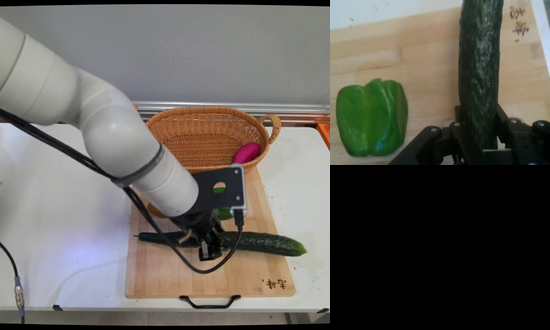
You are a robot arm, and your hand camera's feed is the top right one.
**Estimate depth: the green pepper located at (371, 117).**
I'd estimate 0.206 meters.

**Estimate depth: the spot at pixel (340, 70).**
I'd estimate 0.285 meters.

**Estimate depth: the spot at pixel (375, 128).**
I'd estimate 0.203 meters.

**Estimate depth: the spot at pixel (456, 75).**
I'd estimate 0.262 meters.

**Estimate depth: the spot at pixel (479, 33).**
I'd estimate 0.157 meters.

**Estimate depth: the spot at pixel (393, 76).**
I'd estimate 0.273 meters.

